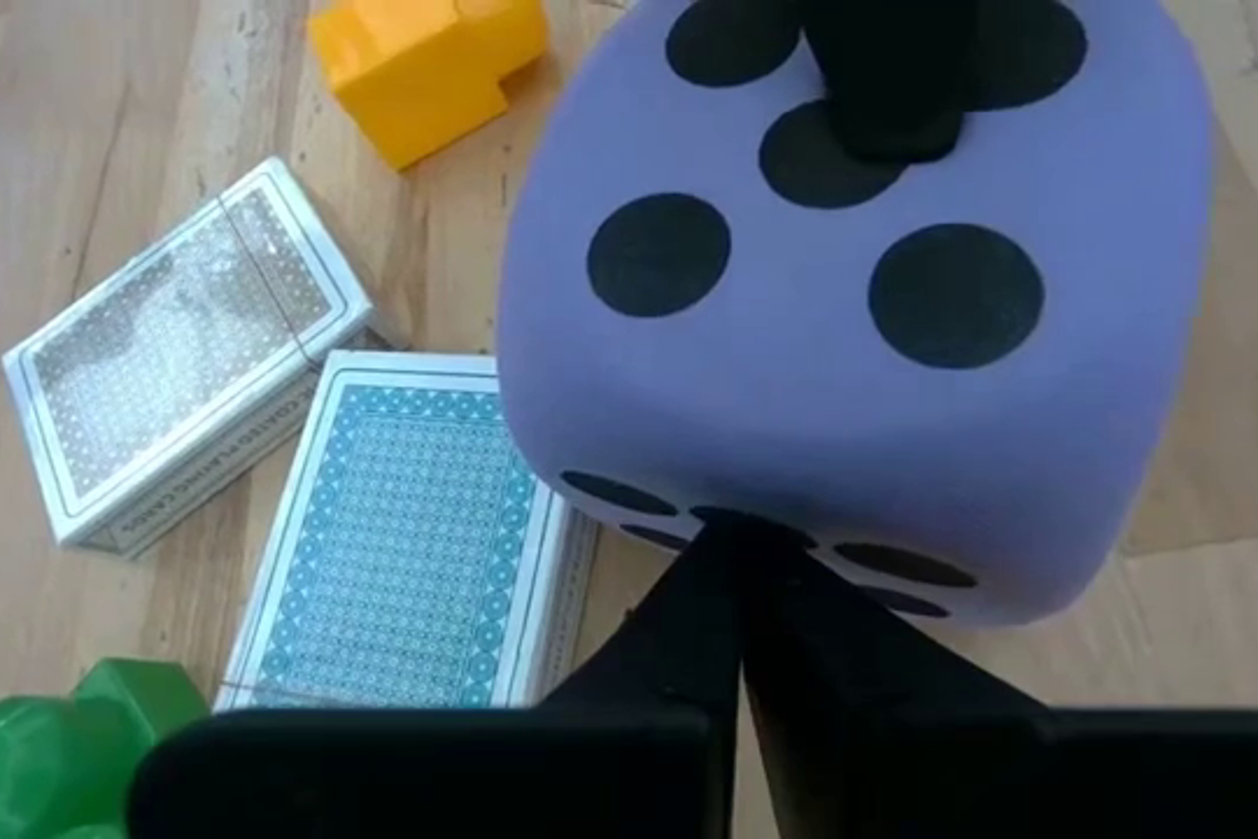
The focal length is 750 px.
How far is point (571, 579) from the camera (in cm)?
14.7
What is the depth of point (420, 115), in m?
0.200
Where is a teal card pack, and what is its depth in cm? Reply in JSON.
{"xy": [408, 560], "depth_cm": 14.7}
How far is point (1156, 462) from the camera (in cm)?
13.8
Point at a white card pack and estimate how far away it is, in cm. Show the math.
Location: (187, 350)
Edges: (37, 480), (341, 252)
Apparent size = √((341 - 37)² + (480 - 252)²) = 380 px
True size ≈ 9.0 cm
Depth = focal length × true size / apparent size = 750 × 9.0 / 380 = 17.8 cm
